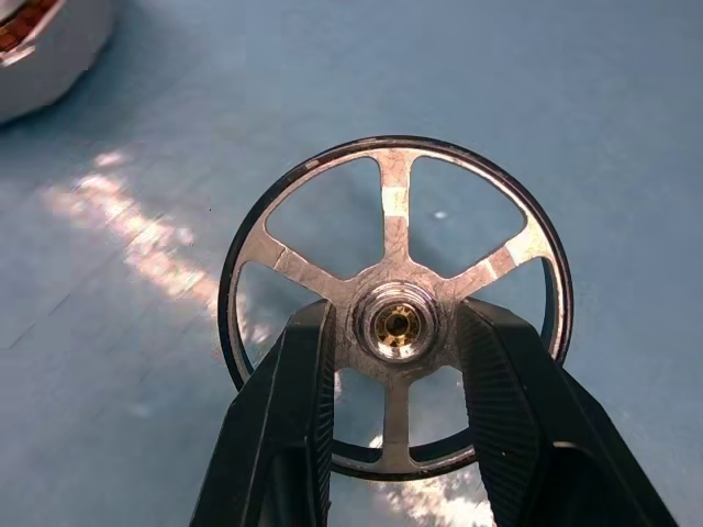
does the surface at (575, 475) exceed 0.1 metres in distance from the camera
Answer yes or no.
no
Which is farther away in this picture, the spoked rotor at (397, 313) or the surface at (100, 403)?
The surface at (100, 403) is further.
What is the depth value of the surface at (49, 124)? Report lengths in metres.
Roughly 0.175 metres from the viewpoint.
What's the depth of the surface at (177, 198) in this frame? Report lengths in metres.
Roughly 0.175 metres from the viewpoint.
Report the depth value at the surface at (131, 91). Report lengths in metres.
It's 0.184 metres away.
